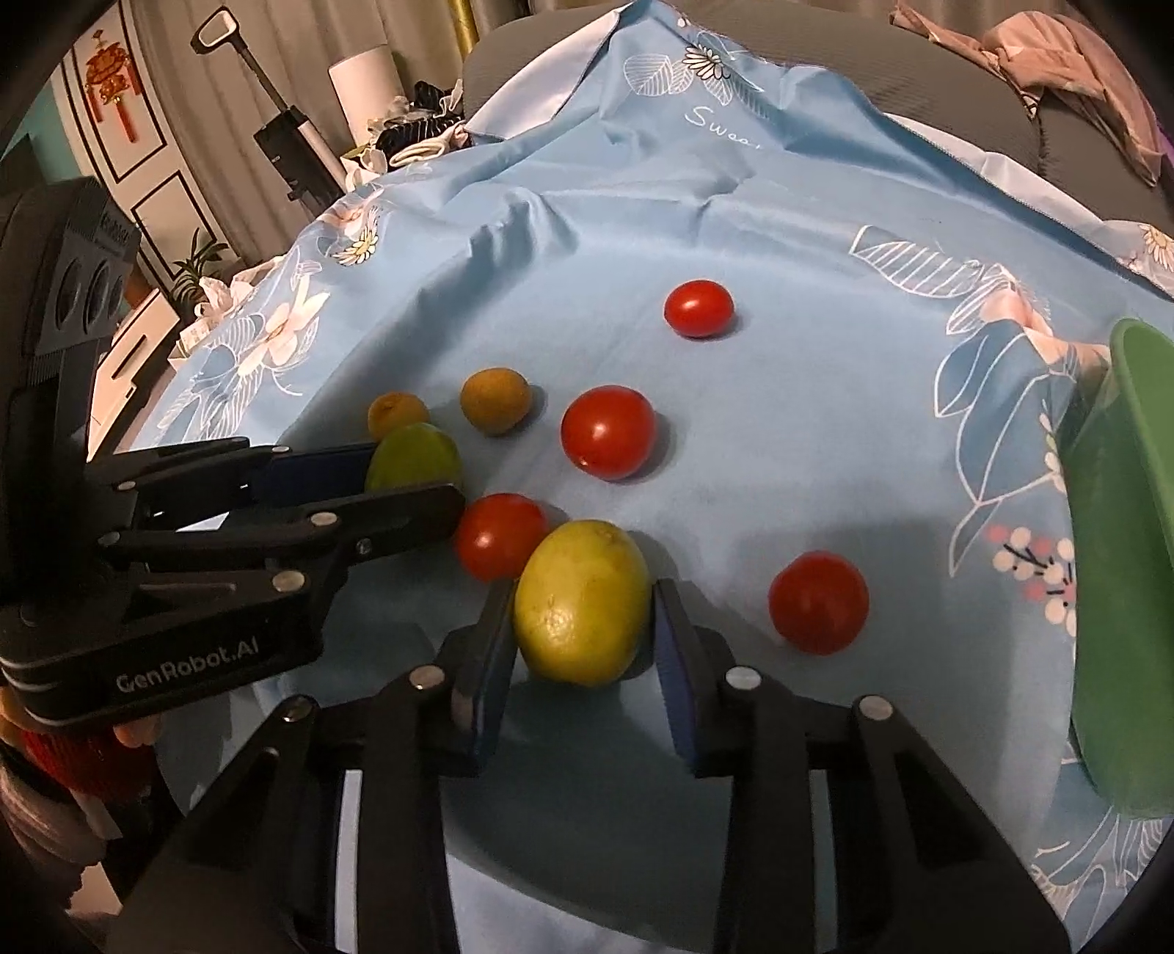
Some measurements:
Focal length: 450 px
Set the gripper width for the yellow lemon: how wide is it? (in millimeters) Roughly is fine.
32 millimetres

